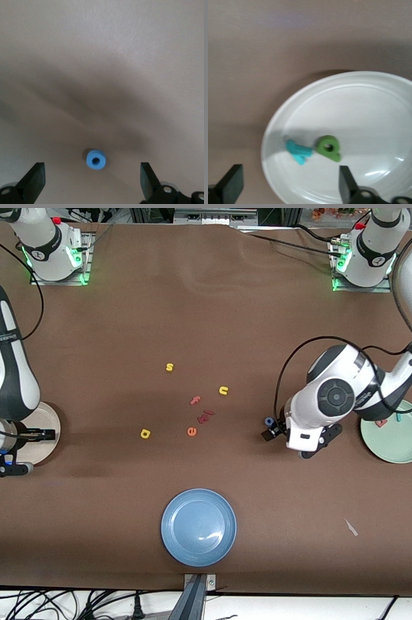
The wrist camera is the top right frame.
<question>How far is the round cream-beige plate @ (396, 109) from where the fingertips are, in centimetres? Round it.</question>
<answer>roughly 12 cm</answer>
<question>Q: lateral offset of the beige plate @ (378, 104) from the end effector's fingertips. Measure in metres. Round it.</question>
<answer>right by 0.09 m</answer>
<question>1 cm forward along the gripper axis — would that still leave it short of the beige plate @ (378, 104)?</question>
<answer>yes</answer>
